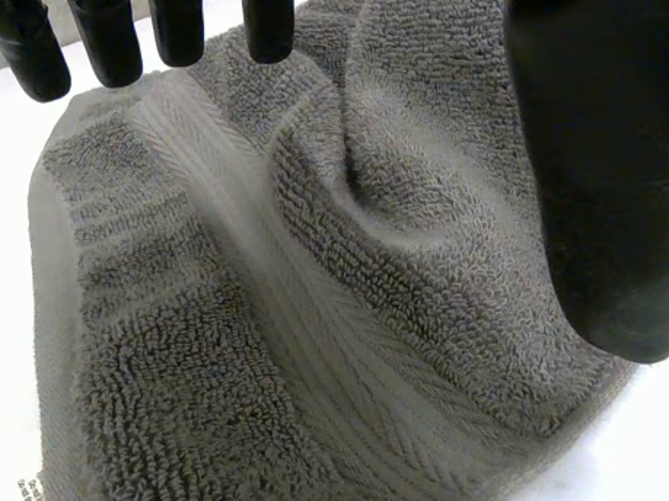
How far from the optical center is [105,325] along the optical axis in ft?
0.551

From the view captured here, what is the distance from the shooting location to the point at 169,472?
4.69 inches

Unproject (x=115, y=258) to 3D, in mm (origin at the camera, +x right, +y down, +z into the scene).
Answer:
(-82, 3, 208)

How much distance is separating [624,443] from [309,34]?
0.197 metres

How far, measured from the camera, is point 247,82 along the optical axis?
0.796 feet

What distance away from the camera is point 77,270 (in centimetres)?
21.0

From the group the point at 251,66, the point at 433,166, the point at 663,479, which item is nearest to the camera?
the point at 663,479

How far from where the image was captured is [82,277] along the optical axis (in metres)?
0.203

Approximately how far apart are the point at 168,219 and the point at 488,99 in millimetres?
128

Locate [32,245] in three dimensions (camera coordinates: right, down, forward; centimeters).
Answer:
(-13.3, -0.2, 24.2)

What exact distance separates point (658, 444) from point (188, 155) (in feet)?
0.655

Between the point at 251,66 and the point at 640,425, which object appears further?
the point at 251,66

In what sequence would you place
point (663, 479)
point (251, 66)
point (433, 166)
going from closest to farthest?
point (663, 479)
point (433, 166)
point (251, 66)

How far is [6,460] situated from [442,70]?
180 millimetres

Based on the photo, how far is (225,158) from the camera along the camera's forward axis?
0.787 feet

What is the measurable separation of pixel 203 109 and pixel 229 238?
82 mm

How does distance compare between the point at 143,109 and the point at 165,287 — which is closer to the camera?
the point at 165,287

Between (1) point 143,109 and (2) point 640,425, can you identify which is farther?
(1) point 143,109

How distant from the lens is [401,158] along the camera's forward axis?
0.181 metres

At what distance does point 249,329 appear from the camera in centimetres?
15.9

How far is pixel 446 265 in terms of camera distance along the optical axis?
147mm

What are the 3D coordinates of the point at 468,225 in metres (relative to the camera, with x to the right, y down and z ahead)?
(0.036, -0.007, 0.158)

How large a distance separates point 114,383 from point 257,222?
0.079 meters
